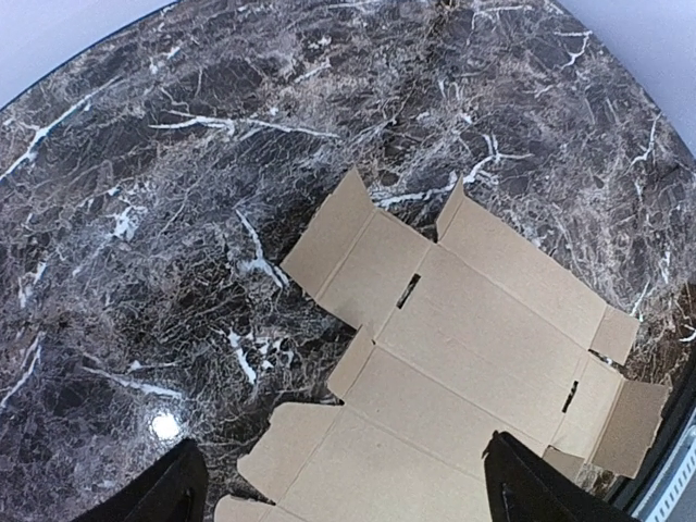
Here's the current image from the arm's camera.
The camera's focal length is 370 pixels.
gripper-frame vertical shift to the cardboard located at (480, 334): Down: 75 millimeters.
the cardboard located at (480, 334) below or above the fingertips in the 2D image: Above.
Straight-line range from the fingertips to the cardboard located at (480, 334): 210 millimeters.
